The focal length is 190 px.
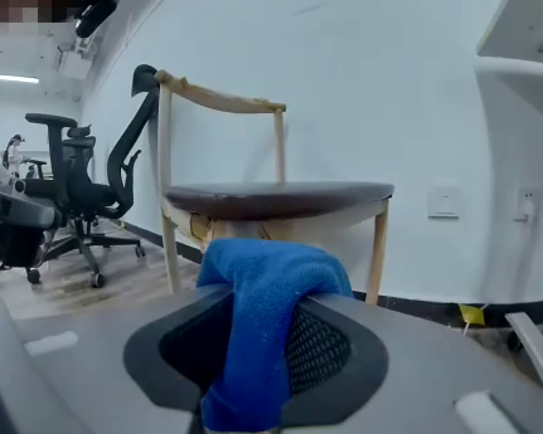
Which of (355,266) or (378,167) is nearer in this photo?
(378,167)

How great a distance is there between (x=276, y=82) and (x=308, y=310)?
73.4 cm

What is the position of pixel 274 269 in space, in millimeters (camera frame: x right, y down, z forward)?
(1, 26, 91)

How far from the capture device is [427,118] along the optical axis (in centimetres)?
38.7

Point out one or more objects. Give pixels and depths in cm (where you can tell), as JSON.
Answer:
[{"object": "cloth", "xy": [263, 312], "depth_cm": 8.6}, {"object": "white wall", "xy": [386, 42], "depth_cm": 38.1}, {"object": "black office chair", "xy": [78, 172]}]

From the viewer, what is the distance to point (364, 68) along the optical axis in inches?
17.22

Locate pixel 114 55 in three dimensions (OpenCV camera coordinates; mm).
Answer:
(-2218, -2227, 1615)

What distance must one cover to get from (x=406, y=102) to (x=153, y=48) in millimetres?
1801

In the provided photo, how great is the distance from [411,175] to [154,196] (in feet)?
4.54

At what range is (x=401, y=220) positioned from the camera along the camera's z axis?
1.565ft

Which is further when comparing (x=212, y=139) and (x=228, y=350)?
(x=212, y=139)

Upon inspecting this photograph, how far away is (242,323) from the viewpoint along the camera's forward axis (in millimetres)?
89

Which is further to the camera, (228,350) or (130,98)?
(130,98)

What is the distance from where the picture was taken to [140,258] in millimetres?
997

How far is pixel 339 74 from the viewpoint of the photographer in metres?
0.48

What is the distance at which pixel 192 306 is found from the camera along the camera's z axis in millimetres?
76

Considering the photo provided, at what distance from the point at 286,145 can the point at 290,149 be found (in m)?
0.02

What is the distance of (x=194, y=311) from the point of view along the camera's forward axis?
0.239 feet
